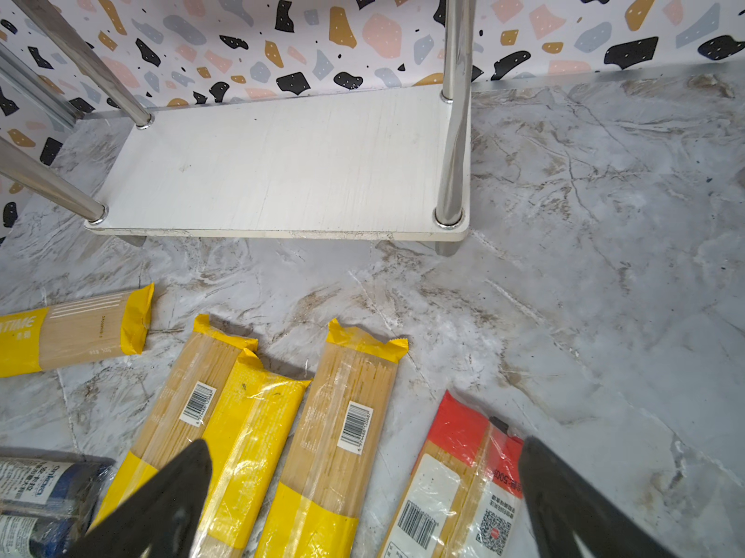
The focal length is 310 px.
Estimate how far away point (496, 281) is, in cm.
34.4
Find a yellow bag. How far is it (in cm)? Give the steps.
Pixel: (98, 328)
Edge pixels: (43, 308), (55, 367)
Apparent span = √((55 - 43)² + (367 - 308)²) = 60 px
Actual span ≈ 8.2 cm
Distance from the camera = focal length × actual span / apparent span = 310 × 8.2 / 60 = 42.4 cm
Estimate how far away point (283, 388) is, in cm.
32.5
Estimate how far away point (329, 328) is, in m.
0.346
